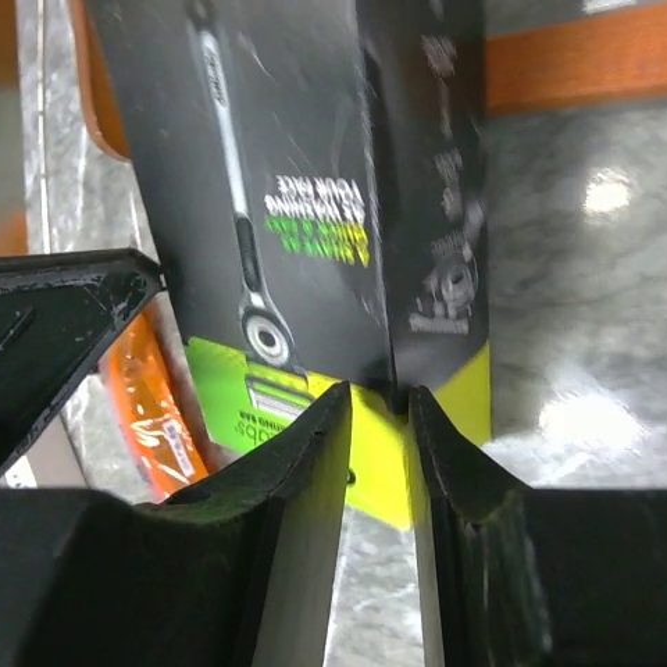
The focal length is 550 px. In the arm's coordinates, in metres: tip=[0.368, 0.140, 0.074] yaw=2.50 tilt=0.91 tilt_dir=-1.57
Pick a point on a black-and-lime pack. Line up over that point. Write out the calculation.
Black-and-lime pack: at (307, 152)
Where the gripper would land: (379, 397)
Offset right in the image ~ -0.008 m
Offset up in the image ~ 0.064 m
Image right, in the arm's axes = (cos(yaw), sin(yaw)) = (cos(2.50), sin(2.50)) = (-0.801, 0.598)
Image up, in the arm's axes = (-sin(yaw), cos(yaw)) = (-0.598, -0.801)
Move = offset right * image right + offset up * image up = -0.008 * (-0.801, 0.598) + 0.064 * (-0.598, -0.801) = (-0.032, -0.056) m
New position = tip + move = (0.368, 0.140) + (-0.032, -0.056) = (0.336, 0.084) m
Length of the move = sqrt((-0.032)**2 + (-0.056)**2) = 0.064 m
Lined up before the move (within 0.02 m)? 0.064 >= 0.02, so no
